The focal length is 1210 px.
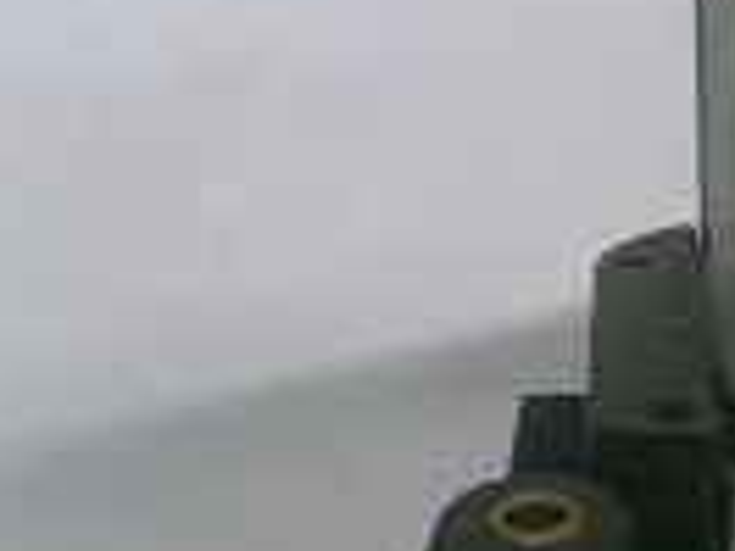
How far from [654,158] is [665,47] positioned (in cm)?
3.1

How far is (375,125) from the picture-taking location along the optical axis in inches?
7.55

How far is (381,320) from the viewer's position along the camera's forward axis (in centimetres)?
16.9

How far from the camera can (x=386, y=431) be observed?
0.158m

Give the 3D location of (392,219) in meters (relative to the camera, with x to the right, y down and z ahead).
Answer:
(0.004, -0.008, 0.181)

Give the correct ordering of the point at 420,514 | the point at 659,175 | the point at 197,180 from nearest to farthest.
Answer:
1. the point at 420,514
2. the point at 197,180
3. the point at 659,175

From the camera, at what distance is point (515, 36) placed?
0.700 feet

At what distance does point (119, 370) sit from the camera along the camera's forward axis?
156 mm

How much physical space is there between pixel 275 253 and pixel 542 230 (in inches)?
1.64

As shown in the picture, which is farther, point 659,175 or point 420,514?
point 659,175

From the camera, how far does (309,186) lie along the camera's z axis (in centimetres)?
18.1

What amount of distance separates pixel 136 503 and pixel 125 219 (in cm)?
4.2

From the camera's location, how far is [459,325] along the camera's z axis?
0.171m

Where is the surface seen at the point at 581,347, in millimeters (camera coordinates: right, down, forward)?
(31, 10, 173)

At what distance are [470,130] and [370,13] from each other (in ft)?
0.092

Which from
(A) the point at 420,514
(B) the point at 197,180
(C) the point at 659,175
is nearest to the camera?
(A) the point at 420,514

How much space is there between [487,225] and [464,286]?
0.042ft

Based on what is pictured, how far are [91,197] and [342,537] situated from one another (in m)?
0.058

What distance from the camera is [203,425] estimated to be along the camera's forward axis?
0.503ft

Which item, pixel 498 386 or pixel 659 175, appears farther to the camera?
pixel 659 175

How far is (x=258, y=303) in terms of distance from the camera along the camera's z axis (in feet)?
0.545

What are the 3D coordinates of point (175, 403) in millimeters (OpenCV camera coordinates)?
(-22, 16, 154)
